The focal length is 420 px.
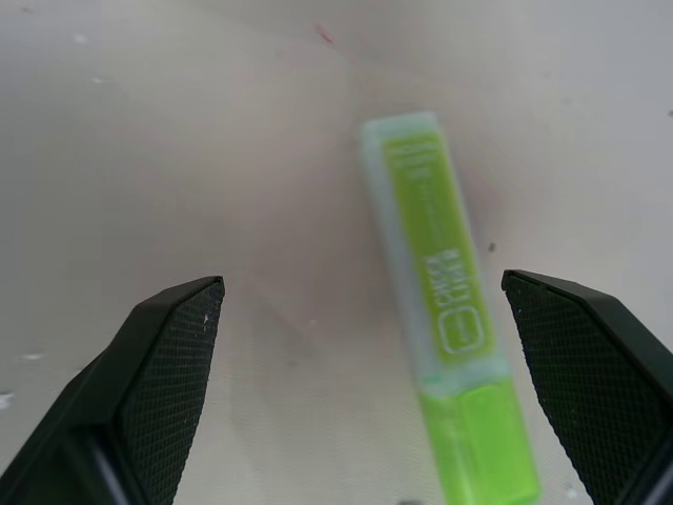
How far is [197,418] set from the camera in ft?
0.278

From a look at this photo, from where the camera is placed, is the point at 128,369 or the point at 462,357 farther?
the point at 462,357

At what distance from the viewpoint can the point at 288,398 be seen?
0.111 m

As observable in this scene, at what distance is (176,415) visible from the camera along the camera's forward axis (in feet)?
0.233

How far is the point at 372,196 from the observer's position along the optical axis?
4.79 inches

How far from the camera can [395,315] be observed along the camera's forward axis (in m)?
0.118

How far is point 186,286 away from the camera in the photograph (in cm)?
8.8

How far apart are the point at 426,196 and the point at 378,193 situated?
1.4 cm

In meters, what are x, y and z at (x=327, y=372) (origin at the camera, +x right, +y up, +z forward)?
(-0.001, -0.033, 0.114)

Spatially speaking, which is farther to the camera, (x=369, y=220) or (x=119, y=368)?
(x=369, y=220)

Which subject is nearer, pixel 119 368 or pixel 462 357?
pixel 119 368

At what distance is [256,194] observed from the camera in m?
0.120

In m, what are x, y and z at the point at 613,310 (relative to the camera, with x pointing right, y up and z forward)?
(0.048, -0.010, 0.071)

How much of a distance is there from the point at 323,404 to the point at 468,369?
0.132 feet

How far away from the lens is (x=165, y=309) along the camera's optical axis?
73 millimetres

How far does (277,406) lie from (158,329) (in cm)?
5.3

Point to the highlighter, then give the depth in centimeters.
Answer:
(435,285), 11.5 centimeters
